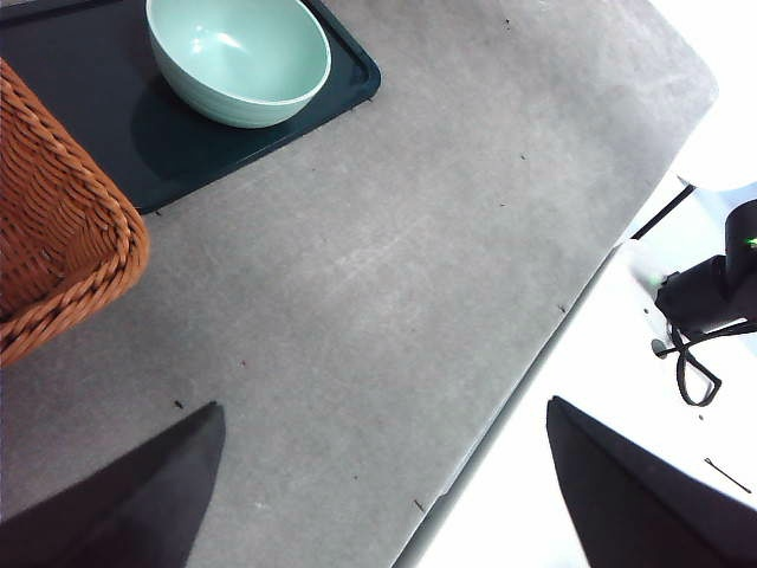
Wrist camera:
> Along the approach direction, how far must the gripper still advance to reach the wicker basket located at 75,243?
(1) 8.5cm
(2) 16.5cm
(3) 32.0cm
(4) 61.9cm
2
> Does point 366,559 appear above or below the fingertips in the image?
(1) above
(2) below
2
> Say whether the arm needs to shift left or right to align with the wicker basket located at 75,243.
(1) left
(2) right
1
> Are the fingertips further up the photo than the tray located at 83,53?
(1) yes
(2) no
2
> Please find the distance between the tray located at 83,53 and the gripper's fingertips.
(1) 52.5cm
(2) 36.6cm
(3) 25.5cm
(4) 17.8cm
2
